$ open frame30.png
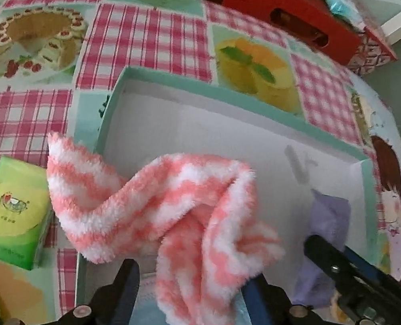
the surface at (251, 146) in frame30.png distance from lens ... 21.9 cm
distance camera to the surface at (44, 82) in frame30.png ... 16.8 cm
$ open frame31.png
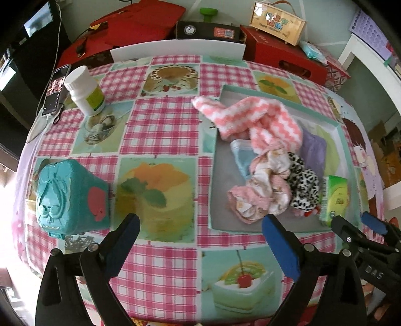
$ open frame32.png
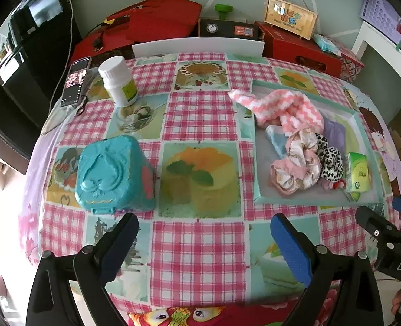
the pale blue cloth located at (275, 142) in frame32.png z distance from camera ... 22.5 cm
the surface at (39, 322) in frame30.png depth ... 11.1 cm
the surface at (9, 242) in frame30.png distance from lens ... 10.6 cm
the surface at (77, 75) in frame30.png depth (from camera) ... 18.2 cm
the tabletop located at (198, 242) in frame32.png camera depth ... 19.6 cm
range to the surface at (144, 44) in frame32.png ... 39.6 cm
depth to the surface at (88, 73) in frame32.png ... 37.9 cm
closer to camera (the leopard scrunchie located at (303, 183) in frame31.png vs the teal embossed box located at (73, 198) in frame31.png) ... the teal embossed box
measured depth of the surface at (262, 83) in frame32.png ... 28.8 cm
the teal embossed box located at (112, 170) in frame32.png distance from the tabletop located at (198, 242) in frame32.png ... 13.5 cm
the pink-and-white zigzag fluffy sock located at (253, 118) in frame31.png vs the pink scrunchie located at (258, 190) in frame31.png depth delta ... 4.3 cm
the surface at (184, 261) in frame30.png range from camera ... 12.9 cm
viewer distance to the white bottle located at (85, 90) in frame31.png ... 18.5 cm
